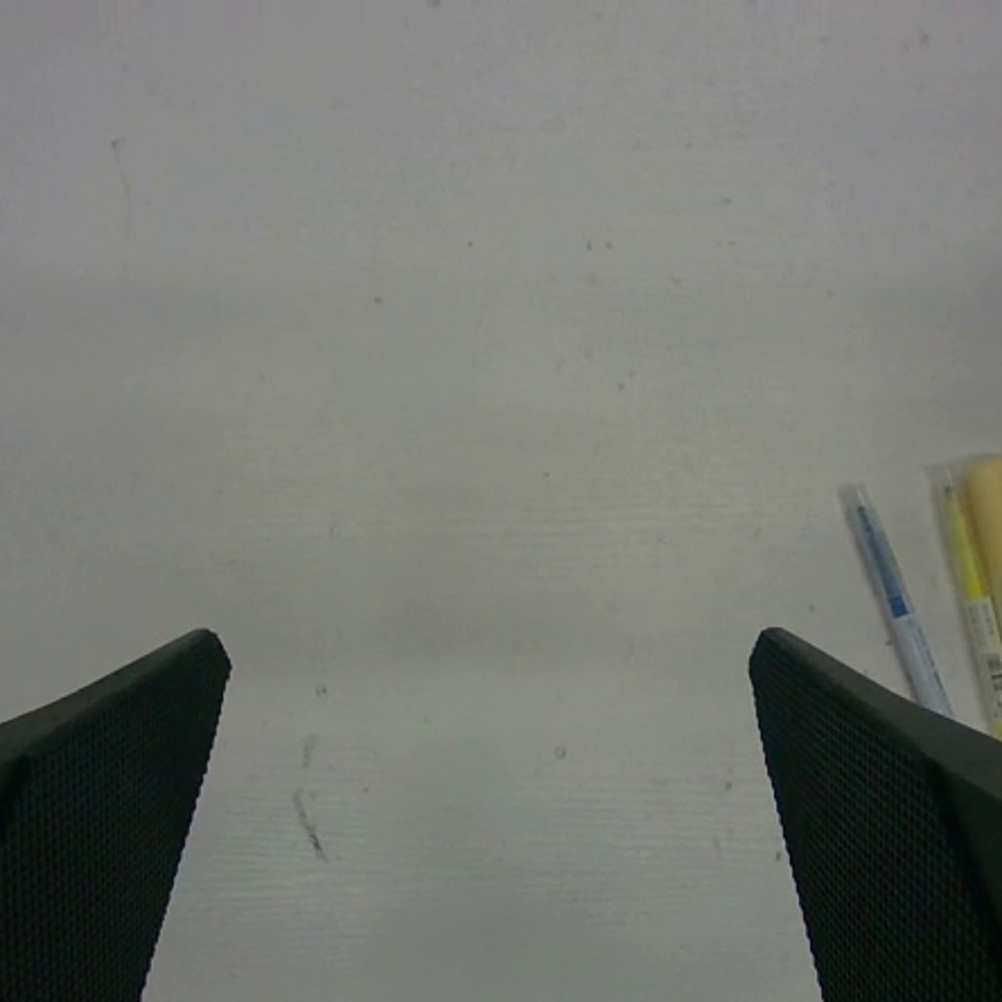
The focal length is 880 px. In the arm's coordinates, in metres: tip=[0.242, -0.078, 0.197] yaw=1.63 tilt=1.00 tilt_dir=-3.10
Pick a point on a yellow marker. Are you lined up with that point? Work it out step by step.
Yellow marker: pixel (1000, 486)
Where the gripper would land, going straight down: (486, 691)
Gap right in the image ≈ 0.194 m
Gap up in the image ≈ 0.077 m
Image right, in the arm's axes = (cos(yaw), sin(yaw)) = (cos(1.63), sin(1.63)) = (-0.059, 0.998)
Image up, in the arm's axes = (-sin(yaw), cos(yaw)) = (-0.998, -0.059)
Move = gap right * image right + gap up * image up = 0.194 * (-0.059, 0.998) + 0.077 * (-0.998, -0.059) = (-0.088, 0.189) m
Target = tip + move = (0.242, -0.078) + (-0.088, 0.189) = (0.154, 0.111) m
Distance to move = sqrt((-0.088)^2 + 0.189^2) = 0.208 m
Lined up (within 0.02 m)? 0.208 >= 0.02, so no
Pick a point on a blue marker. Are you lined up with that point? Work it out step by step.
Blue marker: pixel (910, 644)
Where the gripper would land, going straight down: (486, 691)
Gap right in the image ≈ 0.162 m
Gap up in the image ≈ 0.017 m
Image right, in the arm's axes = (cos(yaw), sin(yaw)) = (cos(1.63), sin(1.63)) = (-0.059, 0.998)
Image up, in the arm's axes = (-sin(yaw), cos(yaw)) = (-0.998, -0.059)
Move = gap right * image right + gap up * image up = 0.162 * (-0.059, 0.998) + 0.017 * (-0.998, -0.059) = (-0.027, 0.161) m
Target = tip + move = (0.242, -0.078) + (-0.027, 0.161) = (0.215, 0.083) m
Distance to move = sqrt((-0.027)^2 + 0.161^2) = 0.163 m
Lined up (within 0.02 m)? 0.163 >= 0.02, so no
